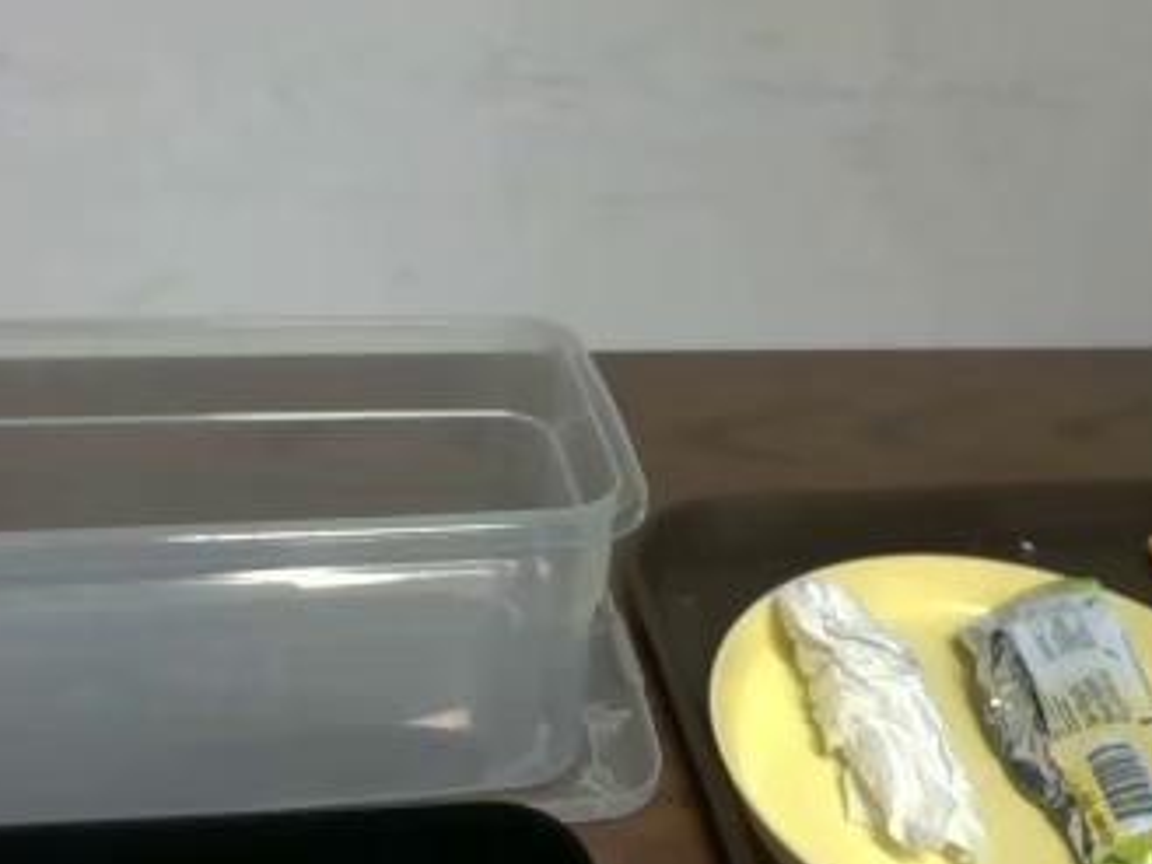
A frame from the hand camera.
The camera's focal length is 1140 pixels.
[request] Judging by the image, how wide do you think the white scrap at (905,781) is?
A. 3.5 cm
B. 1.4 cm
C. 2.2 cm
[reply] A
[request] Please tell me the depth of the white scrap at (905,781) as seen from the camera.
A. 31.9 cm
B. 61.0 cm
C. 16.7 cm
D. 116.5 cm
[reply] A
